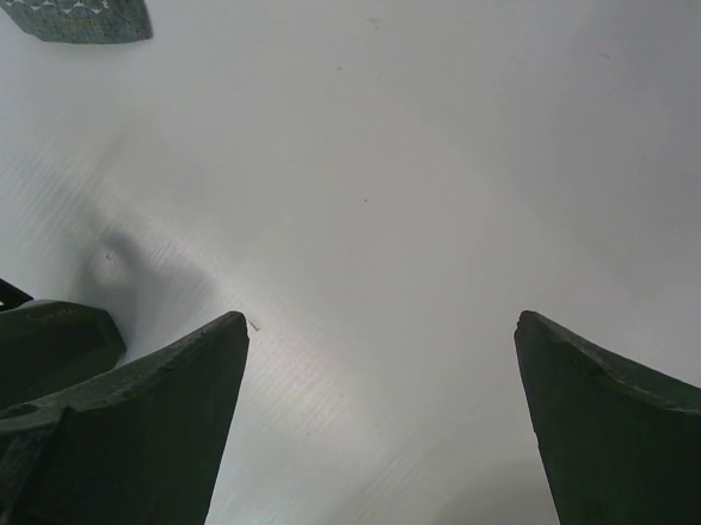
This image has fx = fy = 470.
the grey cloth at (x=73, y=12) fingertip range: 29.7 centimetres
